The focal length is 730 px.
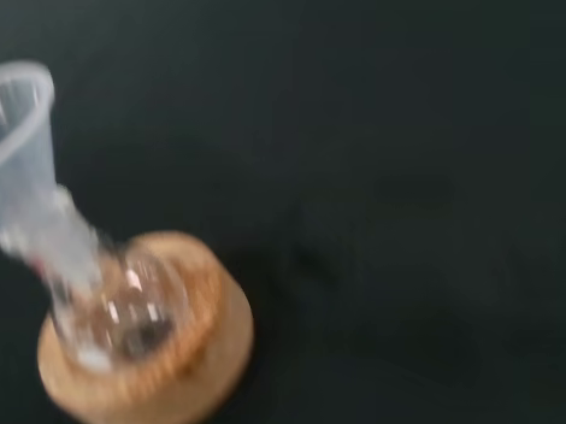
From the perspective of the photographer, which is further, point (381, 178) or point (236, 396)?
point (381, 178)

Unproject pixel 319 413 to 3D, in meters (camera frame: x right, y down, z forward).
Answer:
(0.013, 0.071, 0.262)

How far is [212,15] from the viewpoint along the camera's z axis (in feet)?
1.61

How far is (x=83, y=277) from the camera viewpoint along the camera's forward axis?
262 mm

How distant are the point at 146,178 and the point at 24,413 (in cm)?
13.3

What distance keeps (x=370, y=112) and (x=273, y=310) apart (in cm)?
11.7

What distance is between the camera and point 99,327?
0.880 ft

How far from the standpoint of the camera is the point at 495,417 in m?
0.24

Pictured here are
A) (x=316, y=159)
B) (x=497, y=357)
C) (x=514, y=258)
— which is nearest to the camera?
(x=497, y=357)

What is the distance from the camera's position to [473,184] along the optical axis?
0.30 metres

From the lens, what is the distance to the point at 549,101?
317 millimetres

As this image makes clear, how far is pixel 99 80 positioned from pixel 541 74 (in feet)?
0.94

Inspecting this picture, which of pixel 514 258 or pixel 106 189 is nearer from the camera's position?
pixel 514 258

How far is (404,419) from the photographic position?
248mm

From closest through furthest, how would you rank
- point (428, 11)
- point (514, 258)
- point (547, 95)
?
point (514, 258)
point (547, 95)
point (428, 11)

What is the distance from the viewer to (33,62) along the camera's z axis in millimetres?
547

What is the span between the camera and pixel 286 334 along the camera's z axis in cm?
29.0

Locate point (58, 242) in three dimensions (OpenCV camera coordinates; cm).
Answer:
(-7.3, 1.0, 24.4)

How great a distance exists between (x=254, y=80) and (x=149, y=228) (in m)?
0.11

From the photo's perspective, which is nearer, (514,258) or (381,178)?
(514,258)

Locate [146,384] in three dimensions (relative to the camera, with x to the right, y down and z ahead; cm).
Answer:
(-4.7, 6.0, 26.1)

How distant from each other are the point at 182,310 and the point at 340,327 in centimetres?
6.0

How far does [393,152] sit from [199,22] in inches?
8.40
